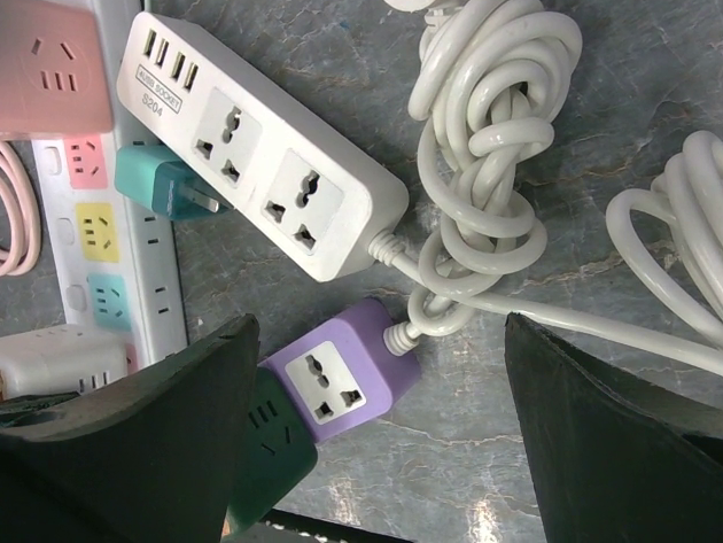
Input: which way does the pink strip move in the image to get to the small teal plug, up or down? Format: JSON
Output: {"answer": "down"}
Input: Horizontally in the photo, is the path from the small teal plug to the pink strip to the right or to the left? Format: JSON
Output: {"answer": "left"}
